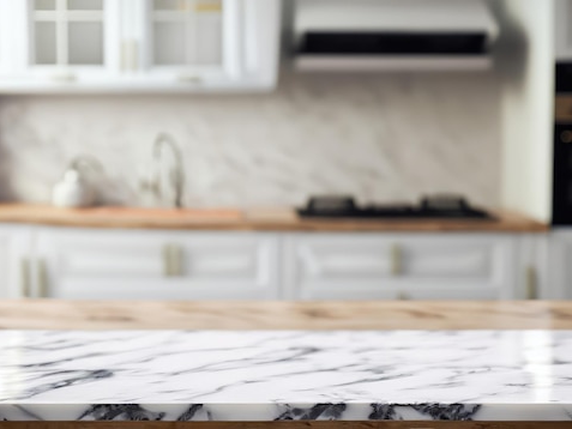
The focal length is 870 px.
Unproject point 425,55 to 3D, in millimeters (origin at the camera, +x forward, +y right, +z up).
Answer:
(3630, 585, 668)

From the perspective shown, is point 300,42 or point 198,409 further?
point 300,42

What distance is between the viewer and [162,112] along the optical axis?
414 centimetres

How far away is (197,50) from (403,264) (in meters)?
1.30

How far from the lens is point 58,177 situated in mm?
4206

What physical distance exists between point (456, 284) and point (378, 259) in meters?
0.33

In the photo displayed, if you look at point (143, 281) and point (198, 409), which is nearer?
point (198, 409)

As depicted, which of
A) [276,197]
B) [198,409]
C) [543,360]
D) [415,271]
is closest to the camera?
[198,409]

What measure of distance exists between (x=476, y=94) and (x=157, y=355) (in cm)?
308

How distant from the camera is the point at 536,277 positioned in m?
3.40

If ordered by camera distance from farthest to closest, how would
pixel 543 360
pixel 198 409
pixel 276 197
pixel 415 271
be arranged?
pixel 276 197, pixel 415 271, pixel 543 360, pixel 198 409

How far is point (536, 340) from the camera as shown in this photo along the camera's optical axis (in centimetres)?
142

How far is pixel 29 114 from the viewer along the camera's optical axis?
4174 millimetres

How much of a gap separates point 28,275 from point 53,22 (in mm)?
1119

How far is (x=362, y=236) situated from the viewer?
3.42 meters

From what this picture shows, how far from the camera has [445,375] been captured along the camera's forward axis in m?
1.20

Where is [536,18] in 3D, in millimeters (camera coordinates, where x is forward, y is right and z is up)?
(3565, 1038, 812)

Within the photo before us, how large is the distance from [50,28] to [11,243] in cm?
97

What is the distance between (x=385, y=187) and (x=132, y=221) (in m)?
1.29

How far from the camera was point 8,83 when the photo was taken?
12.4 feet

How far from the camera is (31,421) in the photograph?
1.09 meters

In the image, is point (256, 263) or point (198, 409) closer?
point (198, 409)

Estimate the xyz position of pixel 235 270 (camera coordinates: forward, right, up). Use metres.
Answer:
(3.47, -0.20, -0.22)
